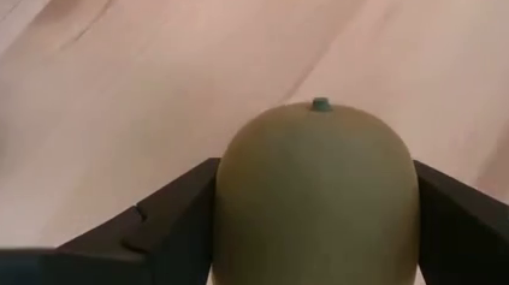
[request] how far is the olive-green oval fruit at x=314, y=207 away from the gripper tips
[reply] I estimate 0.031 m.
